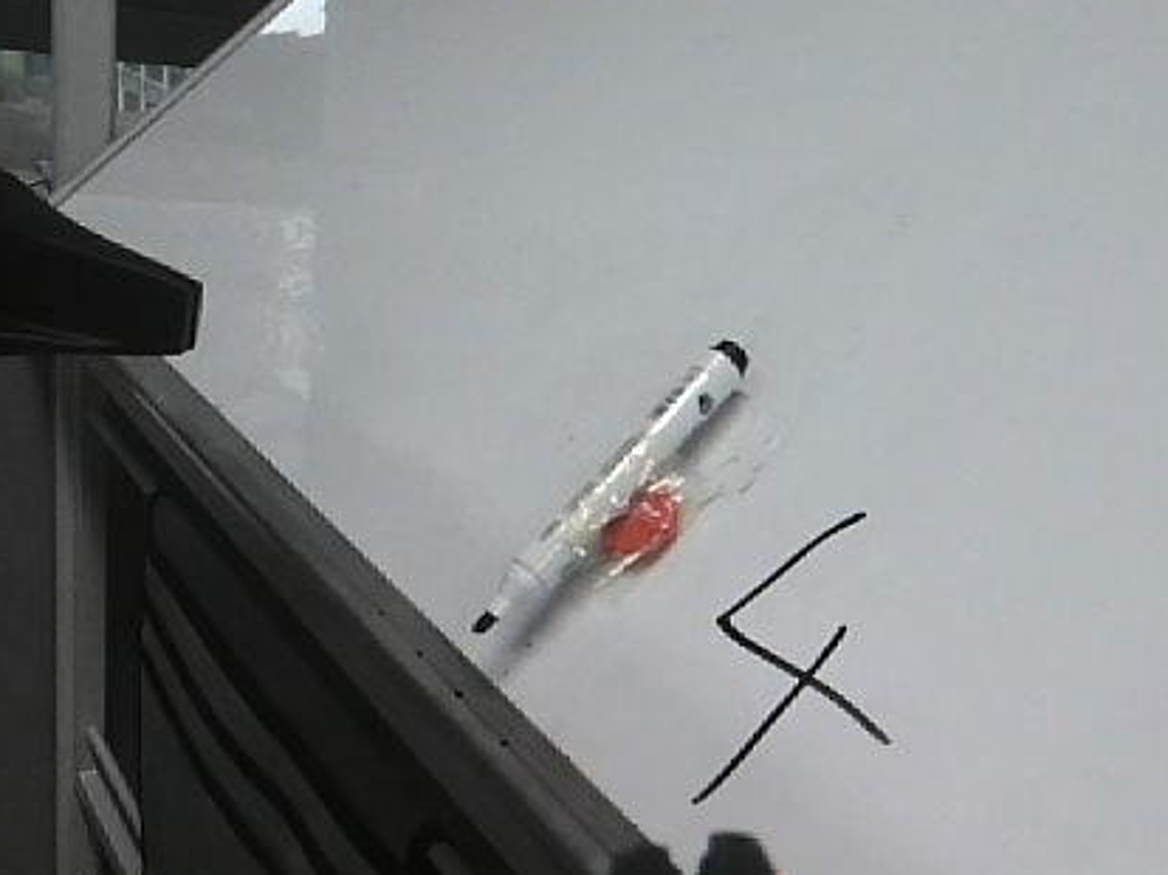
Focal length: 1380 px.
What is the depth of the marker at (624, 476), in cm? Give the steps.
Physical span ≈ 12.9 cm
Edges: (480, 634), (740, 351)
Apparent span = √((740 − 480)² + (634 − 351)²) = 384 px
Distance = focal length × physical span / apparent span = 1380 × 12.9 / 384 = 46.4 cm
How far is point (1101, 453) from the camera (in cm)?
38.4
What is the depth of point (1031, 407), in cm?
40.6
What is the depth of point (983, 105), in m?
0.50
